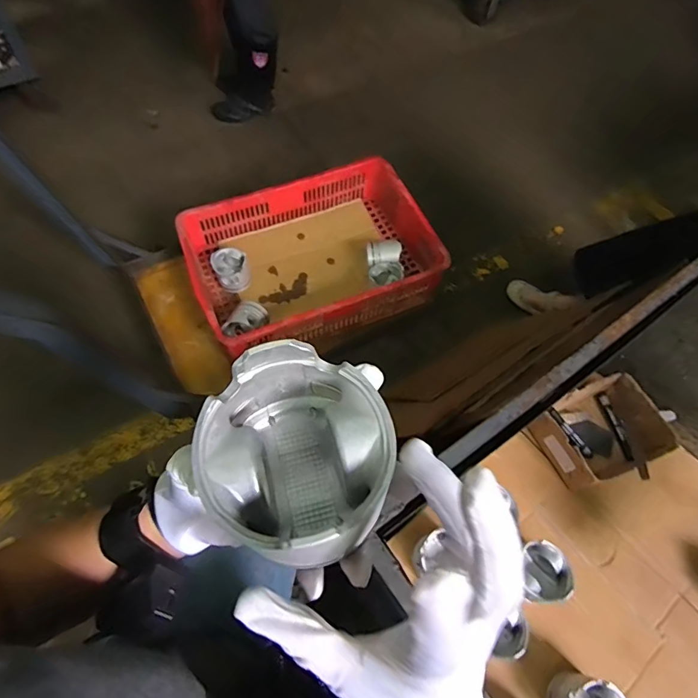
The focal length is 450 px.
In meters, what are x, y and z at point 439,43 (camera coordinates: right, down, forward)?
(0.433, -1.474, 2.215)

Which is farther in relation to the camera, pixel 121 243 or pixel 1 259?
pixel 1 259

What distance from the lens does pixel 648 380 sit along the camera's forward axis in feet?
2.989

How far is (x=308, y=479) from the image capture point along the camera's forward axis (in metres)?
0.246

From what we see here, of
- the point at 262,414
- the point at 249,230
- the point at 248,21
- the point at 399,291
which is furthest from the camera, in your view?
the point at 248,21

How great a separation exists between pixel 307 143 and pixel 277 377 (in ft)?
6.188

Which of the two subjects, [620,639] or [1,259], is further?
[1,259]

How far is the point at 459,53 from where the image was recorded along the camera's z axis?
230.5 cm

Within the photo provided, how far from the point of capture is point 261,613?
21.3 cm

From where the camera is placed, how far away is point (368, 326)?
122.5 cm

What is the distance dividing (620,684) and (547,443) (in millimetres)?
390

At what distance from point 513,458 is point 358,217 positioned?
0.817 metres

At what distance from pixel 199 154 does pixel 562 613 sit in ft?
6.429

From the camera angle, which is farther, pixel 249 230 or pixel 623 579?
pixel 249 230

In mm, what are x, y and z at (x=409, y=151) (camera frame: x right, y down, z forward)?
(271, -898, 2071)

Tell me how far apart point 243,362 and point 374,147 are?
6.672 ft

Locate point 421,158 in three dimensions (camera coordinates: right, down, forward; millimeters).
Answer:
(328, -870, 2085)

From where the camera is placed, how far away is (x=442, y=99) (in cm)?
231.9

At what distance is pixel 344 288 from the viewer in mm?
1249

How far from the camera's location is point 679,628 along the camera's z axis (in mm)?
765

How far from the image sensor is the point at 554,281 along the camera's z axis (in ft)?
4.557

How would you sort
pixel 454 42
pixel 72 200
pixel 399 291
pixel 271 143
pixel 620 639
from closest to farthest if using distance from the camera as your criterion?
pixel 620 639 → pixel 399 291 → pixel 72 200 → pixel 271 143 → pixel 454 42

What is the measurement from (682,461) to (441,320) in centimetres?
68.2
